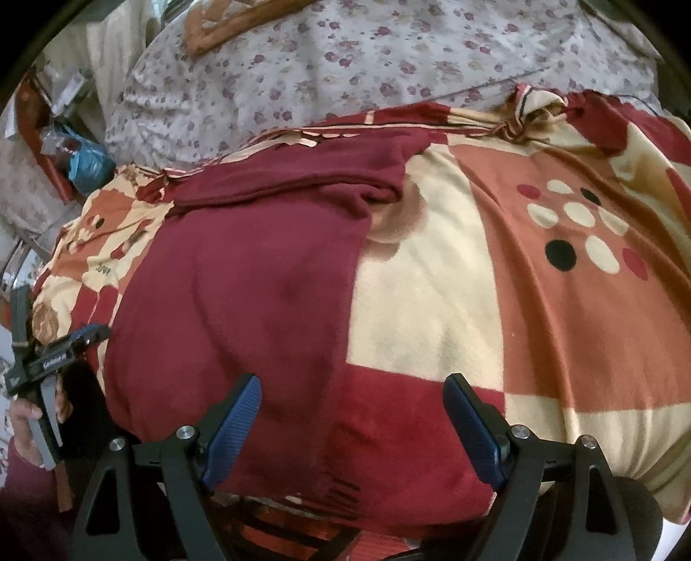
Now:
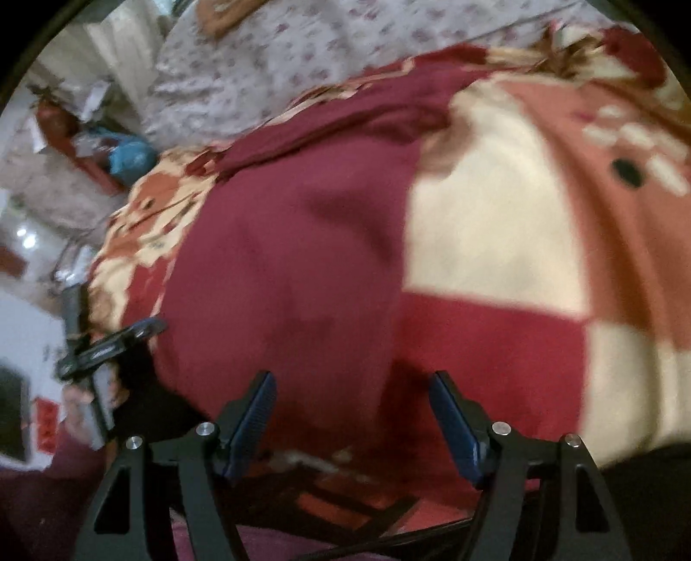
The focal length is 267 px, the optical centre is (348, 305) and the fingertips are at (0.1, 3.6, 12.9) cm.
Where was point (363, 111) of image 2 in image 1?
[320, 175]
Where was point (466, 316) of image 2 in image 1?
[398, 390]
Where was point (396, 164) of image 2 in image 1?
[345, 238]
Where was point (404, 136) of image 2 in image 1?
[356, 209]
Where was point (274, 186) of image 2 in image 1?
[226, 238]
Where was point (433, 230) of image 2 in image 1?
[374, 311]
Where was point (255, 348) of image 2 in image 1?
[196, 394]
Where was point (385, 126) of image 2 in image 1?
[339, 196]
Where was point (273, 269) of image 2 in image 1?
[218, 322]
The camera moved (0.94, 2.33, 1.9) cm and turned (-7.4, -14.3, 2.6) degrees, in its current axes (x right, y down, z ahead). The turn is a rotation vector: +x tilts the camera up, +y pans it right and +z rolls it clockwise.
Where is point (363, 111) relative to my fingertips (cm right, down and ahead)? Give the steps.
In image 1: (320, 175)
Lens distortion: too large to triangulate
Depth: about 20.4 cm
Right of the camera: about 1.4 cm
Down from the camera: about -18.5 cm
Offset = (right, down, depth) - fingertips = (1.4, -18.5, 20.4) - (0.1, 3.6, 12.9) = (1.3, -22.1, 7.5) cm
Between the fingers? no
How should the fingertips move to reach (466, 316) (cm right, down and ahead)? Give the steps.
In image 1: (398, 390)
Lens distortion: too large to triangulate
Depth: about 12.3 cm
Right of the camera: about 5.9 cm
Down from the camera: about 0.5 cm
Offset = (right, down, depth) - fingertips = (5.9, 0.5, 12.3) - (0.1, 3.6, 12.9) = (5.8, -3.1, -0.6) cm
Between the fingers? no
